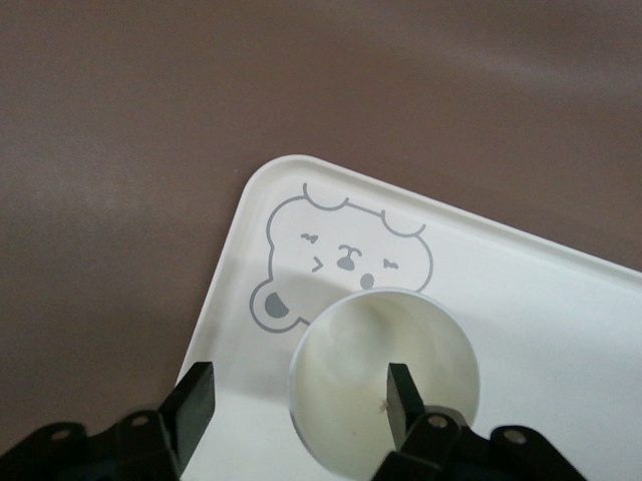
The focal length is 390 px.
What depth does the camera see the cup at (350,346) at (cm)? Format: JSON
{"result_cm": 22.5}
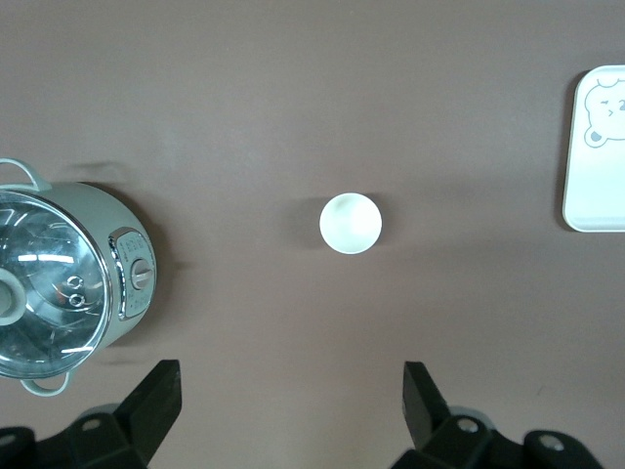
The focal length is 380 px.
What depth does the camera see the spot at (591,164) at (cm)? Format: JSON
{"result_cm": 52.3}
